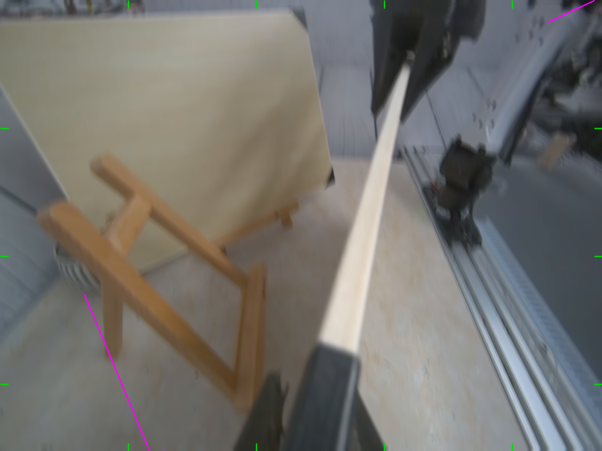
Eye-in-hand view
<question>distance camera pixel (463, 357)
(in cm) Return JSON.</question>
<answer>{"result_cm": 33.6}</answer>
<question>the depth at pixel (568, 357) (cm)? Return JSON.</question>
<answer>{"result_cm": 33.8}</answer>
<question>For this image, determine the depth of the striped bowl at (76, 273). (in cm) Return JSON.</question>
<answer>{"result_cm": 36.9}</answer>
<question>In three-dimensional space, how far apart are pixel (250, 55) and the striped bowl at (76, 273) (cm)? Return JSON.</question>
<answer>{"result_cm": 40.2}</answer>
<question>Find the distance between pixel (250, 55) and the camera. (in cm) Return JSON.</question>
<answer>{"result_cm": 39.2}</answer>
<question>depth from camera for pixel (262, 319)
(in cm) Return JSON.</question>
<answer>{"result_cm": 33.0}</answer>
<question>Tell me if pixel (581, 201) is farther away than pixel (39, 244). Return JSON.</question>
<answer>{"result": true}</answer>
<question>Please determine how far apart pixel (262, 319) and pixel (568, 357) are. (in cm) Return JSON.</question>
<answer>{"result_cm": 42.0}</answer>
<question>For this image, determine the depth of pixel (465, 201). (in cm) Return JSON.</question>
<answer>{"result_cm": 49.7}</answer>
